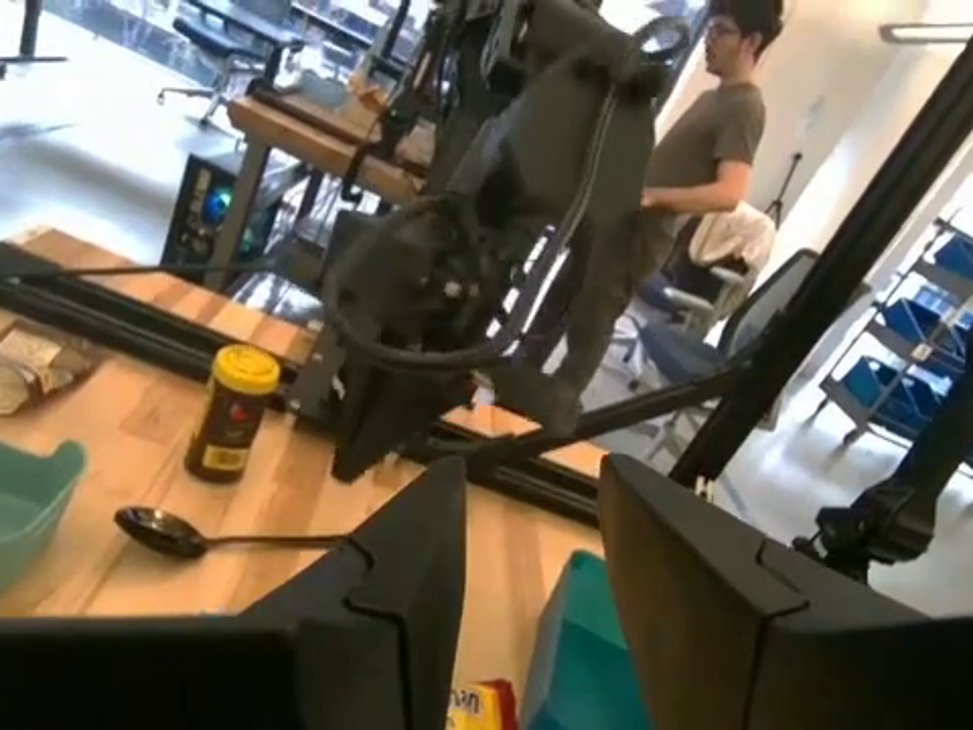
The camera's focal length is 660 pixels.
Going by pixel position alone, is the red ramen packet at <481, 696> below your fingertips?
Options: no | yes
yes
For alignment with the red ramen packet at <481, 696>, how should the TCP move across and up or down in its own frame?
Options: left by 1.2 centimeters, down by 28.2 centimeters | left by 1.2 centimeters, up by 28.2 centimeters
left by 1.2 centimeters, down by 28.2 centimeters
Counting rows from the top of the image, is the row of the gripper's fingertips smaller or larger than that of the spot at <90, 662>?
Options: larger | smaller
smaller
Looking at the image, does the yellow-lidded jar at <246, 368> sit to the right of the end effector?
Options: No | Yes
No
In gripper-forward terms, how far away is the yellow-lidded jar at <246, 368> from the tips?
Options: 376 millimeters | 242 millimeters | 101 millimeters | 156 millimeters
376 millimeters
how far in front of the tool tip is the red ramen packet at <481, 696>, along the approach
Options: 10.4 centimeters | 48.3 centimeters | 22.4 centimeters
22.4 centimeters
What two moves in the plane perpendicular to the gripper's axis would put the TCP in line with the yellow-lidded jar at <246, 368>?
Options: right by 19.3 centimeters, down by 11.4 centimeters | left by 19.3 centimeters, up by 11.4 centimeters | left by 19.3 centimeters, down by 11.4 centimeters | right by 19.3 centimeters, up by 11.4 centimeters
left by 19.3 centimeters, down by 11.4 centimeters
